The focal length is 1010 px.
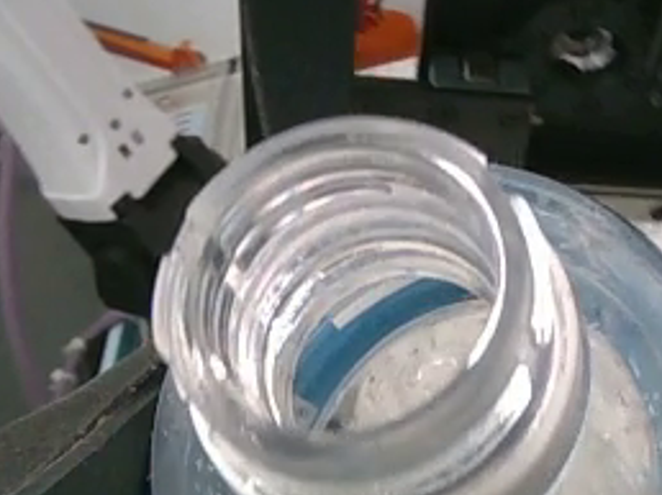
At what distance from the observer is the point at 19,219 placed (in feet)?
2.754

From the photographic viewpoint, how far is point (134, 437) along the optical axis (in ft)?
0.353

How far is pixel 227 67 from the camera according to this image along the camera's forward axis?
88.3cm

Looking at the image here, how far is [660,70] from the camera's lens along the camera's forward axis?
7.88 inches

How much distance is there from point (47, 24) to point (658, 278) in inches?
17.02

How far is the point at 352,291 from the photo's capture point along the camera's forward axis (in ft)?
0.361

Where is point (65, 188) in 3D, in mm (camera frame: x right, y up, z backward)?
(-133, 30, -532)

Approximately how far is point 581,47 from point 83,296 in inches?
23.03

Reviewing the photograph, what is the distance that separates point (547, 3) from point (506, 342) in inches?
5.09

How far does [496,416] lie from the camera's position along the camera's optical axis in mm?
90

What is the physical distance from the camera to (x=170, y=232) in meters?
0.554

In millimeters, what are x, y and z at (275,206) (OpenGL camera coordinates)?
(-6, 4, -108)

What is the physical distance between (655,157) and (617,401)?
0.140 metres

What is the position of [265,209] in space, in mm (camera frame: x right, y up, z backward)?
(-7, 4, -108)

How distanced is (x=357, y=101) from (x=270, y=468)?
0.376 feet

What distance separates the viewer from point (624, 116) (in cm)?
22.4

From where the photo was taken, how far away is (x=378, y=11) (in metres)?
0.842

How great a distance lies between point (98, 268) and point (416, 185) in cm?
49.4
